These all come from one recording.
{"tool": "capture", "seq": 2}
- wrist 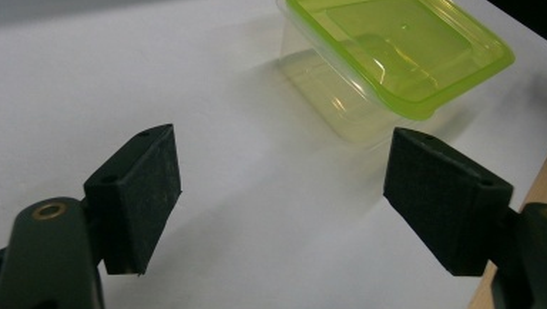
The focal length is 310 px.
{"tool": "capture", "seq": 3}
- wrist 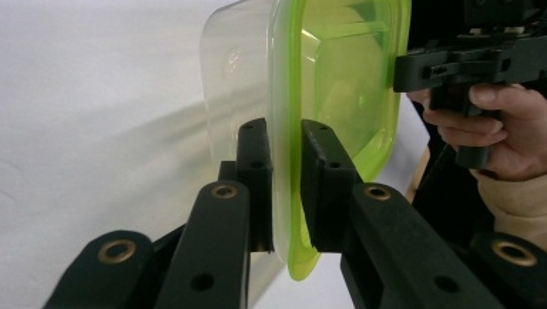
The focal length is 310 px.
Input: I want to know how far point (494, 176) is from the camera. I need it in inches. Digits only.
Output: 11.4
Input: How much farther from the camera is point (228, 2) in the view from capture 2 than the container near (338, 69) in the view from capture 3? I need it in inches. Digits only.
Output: 2.3
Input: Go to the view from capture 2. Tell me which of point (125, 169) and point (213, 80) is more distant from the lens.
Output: point (213, 80)
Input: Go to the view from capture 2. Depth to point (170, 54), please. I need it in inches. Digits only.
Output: 7.4
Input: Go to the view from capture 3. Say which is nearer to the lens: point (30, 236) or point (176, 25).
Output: point (30, 236)
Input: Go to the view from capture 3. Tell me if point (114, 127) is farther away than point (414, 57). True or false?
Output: false
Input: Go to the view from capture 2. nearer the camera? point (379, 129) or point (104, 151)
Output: point (104, 151)
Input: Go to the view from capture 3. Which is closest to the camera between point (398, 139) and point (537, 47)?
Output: point (537, 47)
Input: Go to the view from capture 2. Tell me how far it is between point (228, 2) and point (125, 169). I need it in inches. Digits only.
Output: 8.3
